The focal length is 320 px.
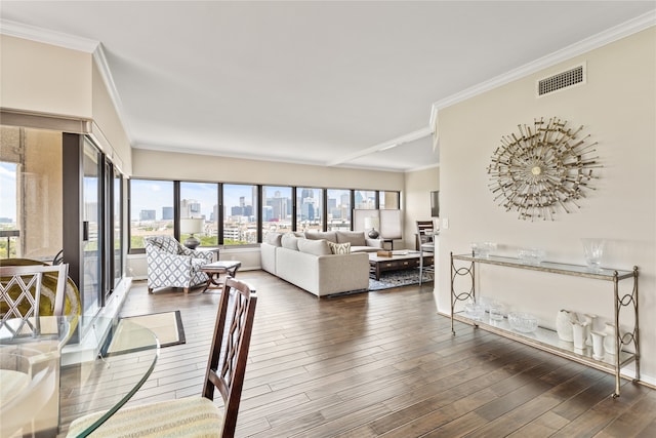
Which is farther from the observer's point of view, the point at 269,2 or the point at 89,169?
the point at 89,169

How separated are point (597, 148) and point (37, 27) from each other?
4.41 m

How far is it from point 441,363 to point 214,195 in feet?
19.2

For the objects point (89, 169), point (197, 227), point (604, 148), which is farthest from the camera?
point (197, 227)

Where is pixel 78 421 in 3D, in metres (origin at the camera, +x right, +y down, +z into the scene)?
(-0.93, 0.75, 1.19)

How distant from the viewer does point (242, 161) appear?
7094mm

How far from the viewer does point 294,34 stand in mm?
2461

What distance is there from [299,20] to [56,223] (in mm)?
2654

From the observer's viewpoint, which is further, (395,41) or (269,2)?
(395,41)

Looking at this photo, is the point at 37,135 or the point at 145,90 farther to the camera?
the point at 145,90

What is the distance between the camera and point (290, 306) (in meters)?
4.38

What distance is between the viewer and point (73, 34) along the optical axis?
2.45 m

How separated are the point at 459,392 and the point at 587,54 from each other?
9.39 ft

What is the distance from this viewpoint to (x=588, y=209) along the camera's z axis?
2625mm

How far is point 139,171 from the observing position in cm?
616

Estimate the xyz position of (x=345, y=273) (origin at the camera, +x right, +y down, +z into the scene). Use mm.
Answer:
(280, 849, 4969)

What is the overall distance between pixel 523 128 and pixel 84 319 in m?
3.84

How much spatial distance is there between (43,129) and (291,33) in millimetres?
2089

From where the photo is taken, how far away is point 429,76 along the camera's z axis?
322cm

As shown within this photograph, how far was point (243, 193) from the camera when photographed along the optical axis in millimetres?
7371

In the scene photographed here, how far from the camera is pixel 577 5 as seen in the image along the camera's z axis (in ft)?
7.00

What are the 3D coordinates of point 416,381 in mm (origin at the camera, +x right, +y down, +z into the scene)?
(665, 1214, 2385)

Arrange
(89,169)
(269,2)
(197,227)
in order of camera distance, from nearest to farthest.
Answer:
(269,2), (89,169), (197,227)
